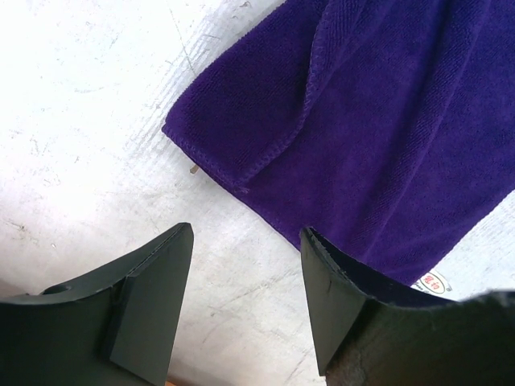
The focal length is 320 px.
Query: In order to align with the dark purple towel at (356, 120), should the arm translate left or right?
(1) right
(2) left
Result: 1
Query: Project the fingertip-to-dark purple towel vector onto the approach axis: how long is it?
(1) 67 millimetres
(2) 104 millimetres
Result: 1
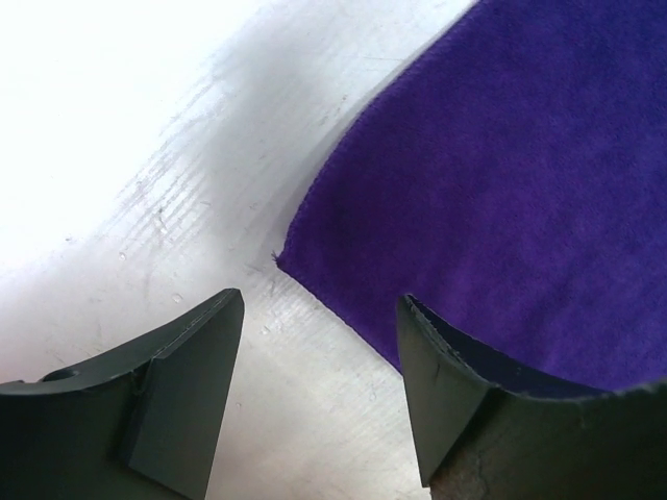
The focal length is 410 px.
Query: In order to align with the dark purple towel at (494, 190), should the arm translate left or right?
(1) right
(2) left
Result: 1
Query: Project the fingertip-to-dark purple towel vector onto the approach axis: how long is it?
(1) 60 millimetres
(2) 130 millimetres
Result: 1
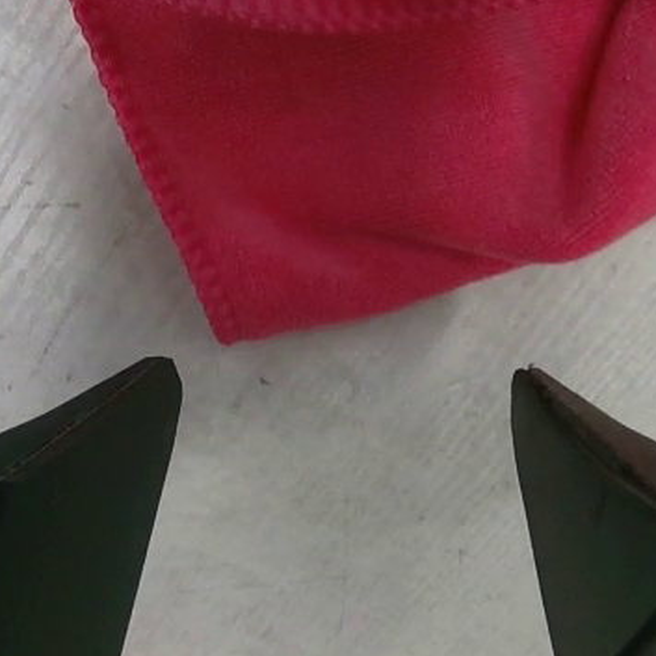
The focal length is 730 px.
Query: In order to align with the cloth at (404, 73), should the arm translate left or right?
(1) left
(2) right
Result: 2
Query: Project the fingertip-to-cloth vector onto the approach axis: how long is it?
(1) 27 millimetres
(2) 39 millimetres
(3) 19 millimetres
Result: 2
